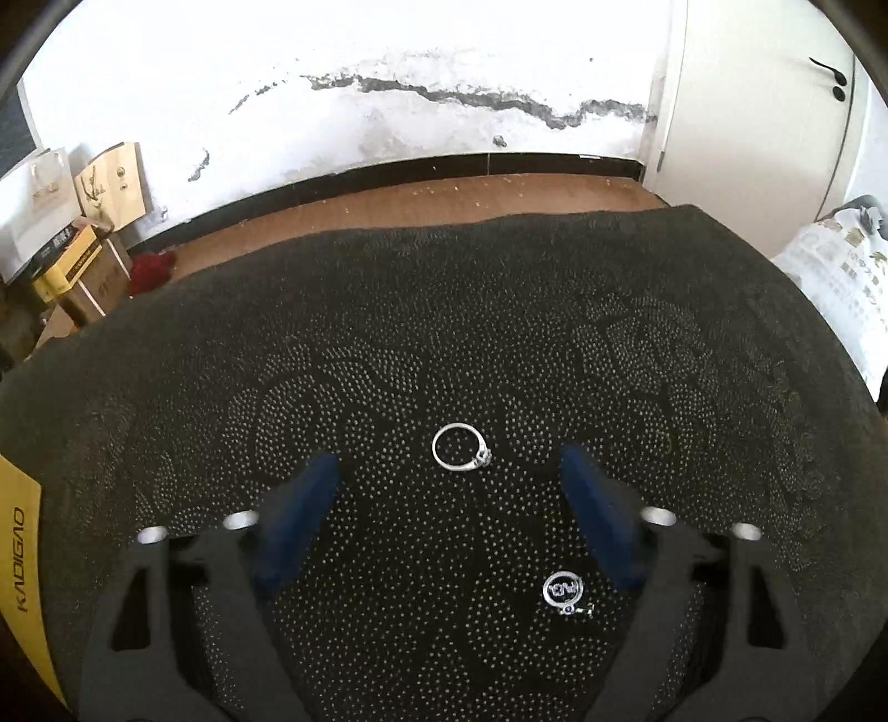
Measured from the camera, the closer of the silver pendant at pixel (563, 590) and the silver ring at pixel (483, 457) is the silver pendant.
